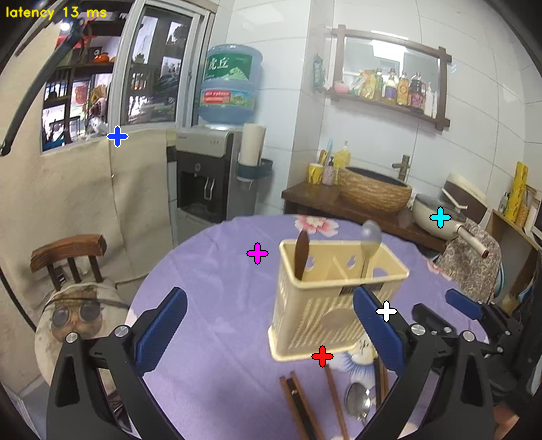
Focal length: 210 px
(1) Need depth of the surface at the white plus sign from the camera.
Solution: 8 cm from the camera.
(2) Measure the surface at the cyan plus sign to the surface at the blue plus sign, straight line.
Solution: approx 132 cm
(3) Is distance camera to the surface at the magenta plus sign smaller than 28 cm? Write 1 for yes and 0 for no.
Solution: 0
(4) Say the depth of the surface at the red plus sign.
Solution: Around 25 cm.
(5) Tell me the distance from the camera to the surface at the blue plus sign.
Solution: It's roughly 60 cm from the lens.
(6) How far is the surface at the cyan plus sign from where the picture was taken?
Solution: It's 62 cm away.
